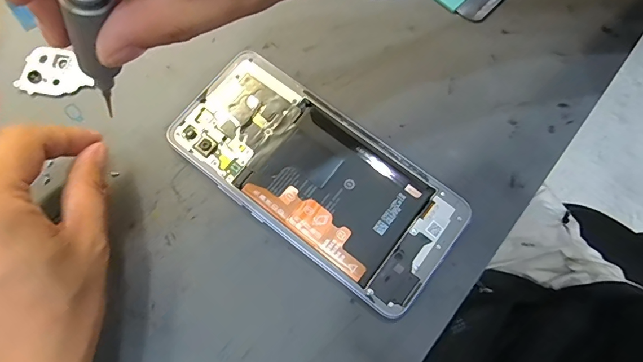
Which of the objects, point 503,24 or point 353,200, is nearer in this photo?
point 353,200

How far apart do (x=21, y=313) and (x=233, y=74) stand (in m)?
0.15

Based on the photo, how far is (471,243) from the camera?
218 millimetres

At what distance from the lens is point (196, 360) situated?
20.5 centimetres

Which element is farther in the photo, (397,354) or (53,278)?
(397,354)

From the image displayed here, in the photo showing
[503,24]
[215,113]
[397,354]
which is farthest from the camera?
[503,24]

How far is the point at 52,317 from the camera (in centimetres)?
15.0

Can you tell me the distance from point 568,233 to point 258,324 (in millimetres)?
428

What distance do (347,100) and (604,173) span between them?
1.08 meters

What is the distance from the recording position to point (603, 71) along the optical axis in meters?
0.24

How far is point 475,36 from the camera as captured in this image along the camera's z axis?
0.25 m

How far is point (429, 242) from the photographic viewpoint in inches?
8.30

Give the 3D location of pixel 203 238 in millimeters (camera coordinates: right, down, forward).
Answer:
(-64, 31, 222)

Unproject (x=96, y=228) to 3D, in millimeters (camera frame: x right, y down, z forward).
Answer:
(-98, 20, 179)

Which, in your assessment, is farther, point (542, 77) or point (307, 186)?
point (542, 77)

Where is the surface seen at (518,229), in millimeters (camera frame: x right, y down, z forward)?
(240, 59, 501)

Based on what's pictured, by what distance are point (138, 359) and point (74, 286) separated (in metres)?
0.07

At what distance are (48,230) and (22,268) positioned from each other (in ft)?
0.06

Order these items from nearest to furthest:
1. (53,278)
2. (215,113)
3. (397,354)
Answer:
(53,278)
(397,354)
(215,113)

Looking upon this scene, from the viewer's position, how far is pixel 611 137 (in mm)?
1093

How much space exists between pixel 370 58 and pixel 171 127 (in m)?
0.12

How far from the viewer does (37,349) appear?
145 millimetres

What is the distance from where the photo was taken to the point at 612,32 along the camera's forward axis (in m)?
0.25
